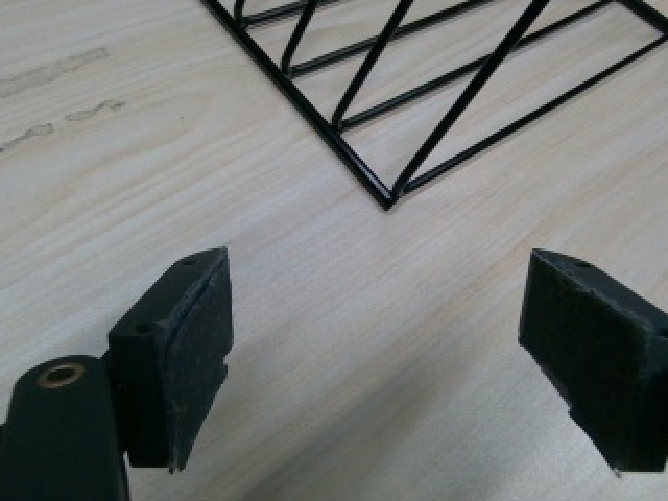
Q1. camera to point (387, 368) distance pls
Answer in centimetres. Tell me briefly.
A1. About 13 cm.

Q2. camera to point (393, 441) distance pls
Answer in centimetres. Tell me briefly.
A2. About 12 cm.

Q3. camera to point (360, 458) distance pls
Answer in centimetres. Tell me briefly.
A3. About 12 cm.

Q4. camera to point (88, 243) distance pls
Answer in centimetres. Tell me briefly.
A4. About 13 cm.

Q5. camera to point (468, 140) distance pls
Answer in centimetres. Tell me briefly.
A5. About 17 cm.

Q6. camera to point (222, 117) distance pls
Answer in centimetres. Tell me briefly.
A6. About 16 cm.

Q7. What's the distance to point (577, 383) from the camera position, in centimetres? Tell me briefly.
A7. 8 cm or so.

Q8. What's the 3D distance point (387, 368) to point (88, 243), in centimetres? Tell me briefly.
A8. Somewhere around 9 cm.

